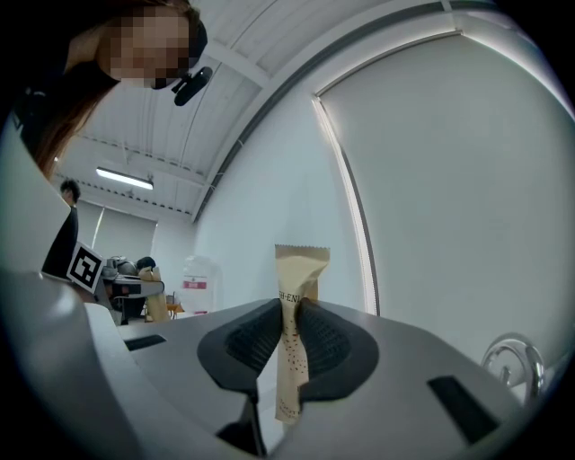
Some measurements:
For this image, determine the depth of the spot at pixel (x=245, y=119). -> 130.5 centimetres.
For this image, determine the depth of the spot at pixel (x=314, y=196). -> 48.5 centimetres.
For this image, determine the depth of the tan printed paper packet at pixel (x=291, y=331). -> 9.8 centimetres.
For this image, determine the depth of the spot at pixel (x=213, y=142). -> 172.8 centimetres.
For this image, determine the depth of the spot at pixel (x=224, y=186). -> 179.2 centimetres.
